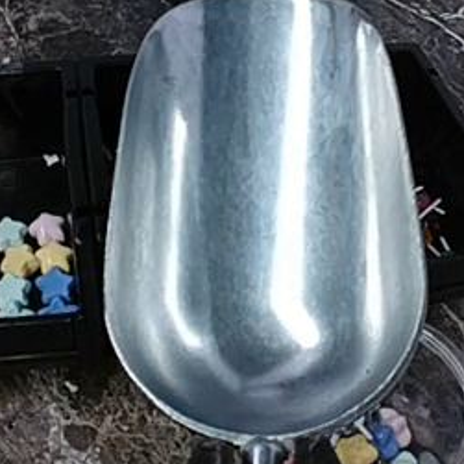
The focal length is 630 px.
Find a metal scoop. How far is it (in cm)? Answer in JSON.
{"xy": [267, 263], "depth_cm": 10.8}
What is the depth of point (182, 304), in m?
0.104
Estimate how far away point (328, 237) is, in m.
0.110
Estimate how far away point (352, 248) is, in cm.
10.9
